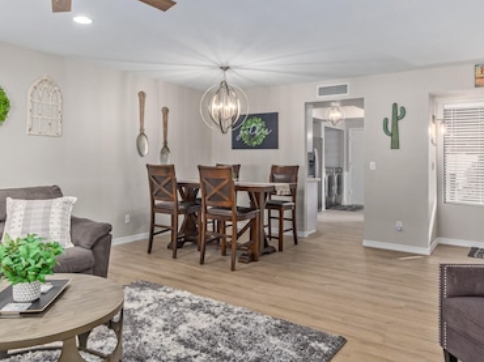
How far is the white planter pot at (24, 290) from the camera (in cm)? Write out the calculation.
Edge pixels: (11, 294), (41, 291)
Real span ≈ 14.2 cm
Apparent span = √((41 − 11)² + (294 − 291)²) = 30 px
Focal length ≈ 390 px
Distance = focal length × real span ÷ apparent span = 390 × 14.2 ÷ 30 = 184.6 cm
